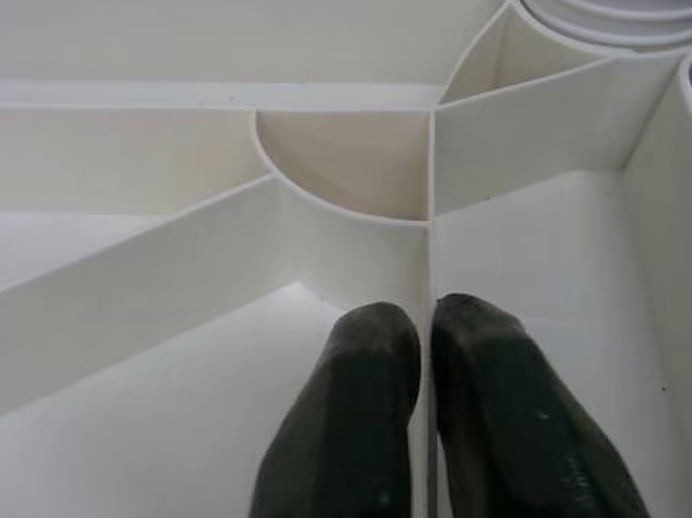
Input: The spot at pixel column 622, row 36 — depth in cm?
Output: ~15 cm
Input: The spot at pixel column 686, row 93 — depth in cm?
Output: ~14 cm
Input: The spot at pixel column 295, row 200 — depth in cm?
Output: ~14 cm
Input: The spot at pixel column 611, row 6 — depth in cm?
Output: ~14 cm
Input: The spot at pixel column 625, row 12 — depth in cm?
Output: ~14 cm
